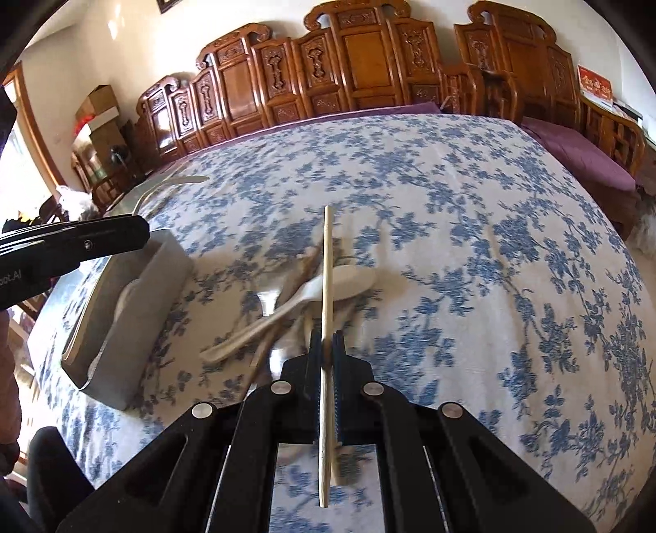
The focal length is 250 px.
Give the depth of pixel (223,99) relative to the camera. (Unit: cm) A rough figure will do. About 111 cm
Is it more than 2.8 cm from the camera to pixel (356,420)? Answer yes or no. Yes
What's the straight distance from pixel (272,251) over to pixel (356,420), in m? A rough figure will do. About 0.21 m
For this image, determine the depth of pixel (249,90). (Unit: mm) About 1054 mm
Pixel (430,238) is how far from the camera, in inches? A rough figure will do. About 9 in
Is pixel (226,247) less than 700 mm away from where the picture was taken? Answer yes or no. Yes
